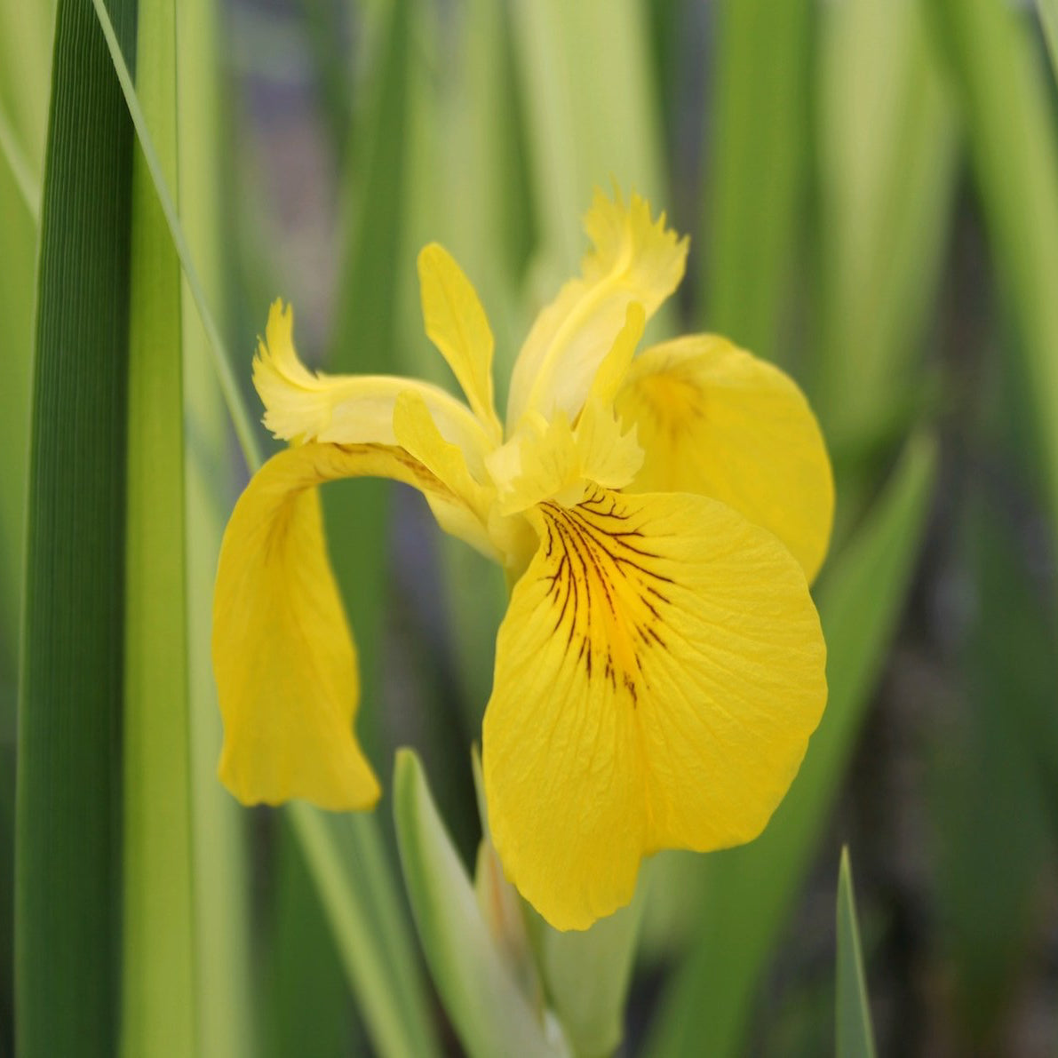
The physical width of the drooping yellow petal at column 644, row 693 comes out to 1.3 inches.
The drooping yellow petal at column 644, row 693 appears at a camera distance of 7.3 inches.
